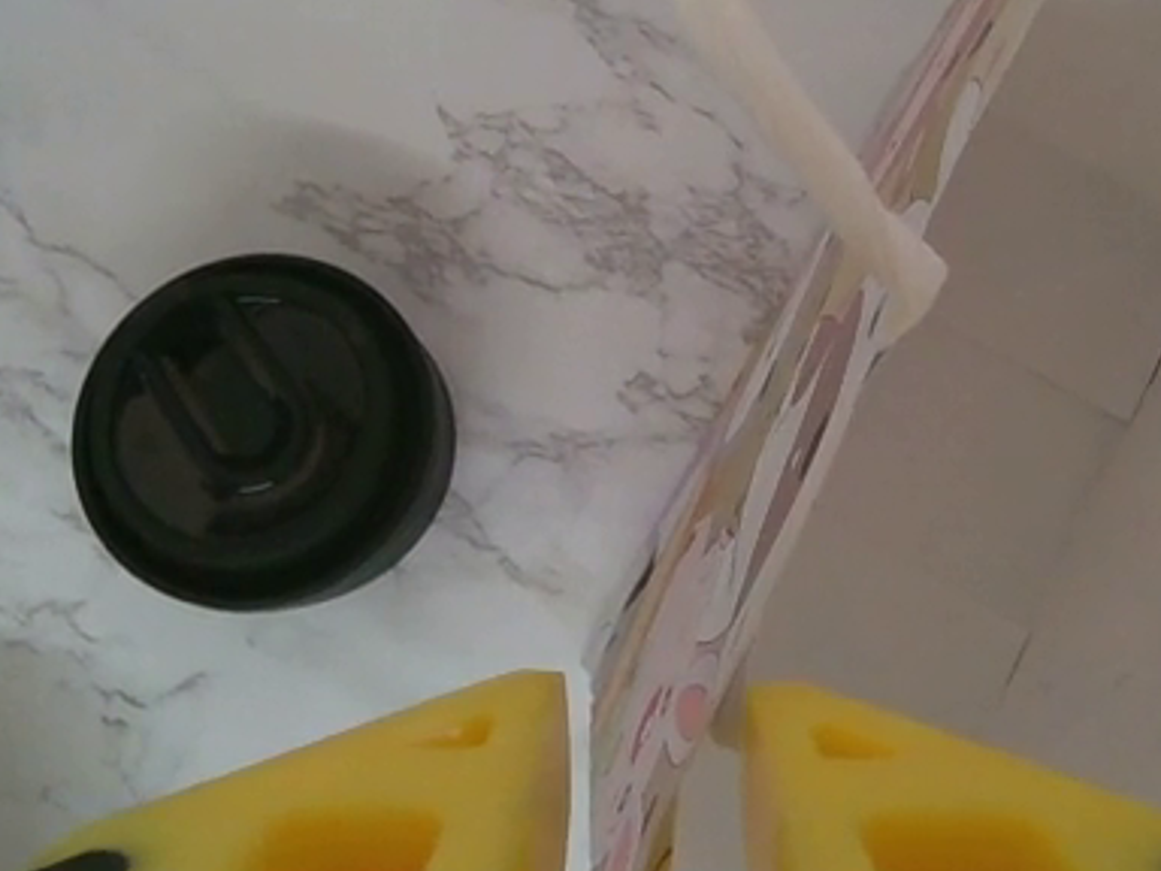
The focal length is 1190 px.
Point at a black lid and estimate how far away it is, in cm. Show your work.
Position in the image: (264, 427)
Opposite edges: (263, 255), (263, 606)
Size in pixels = 606 − 255 = 351 px
Real size ≈ 8.5 cm
Depth = focal length × real size ÷ size in pixels = 1190 × 8.5 ÷ 351 = 28.8 cm
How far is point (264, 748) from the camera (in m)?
0.33
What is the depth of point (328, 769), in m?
0.07
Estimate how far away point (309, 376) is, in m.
0.29
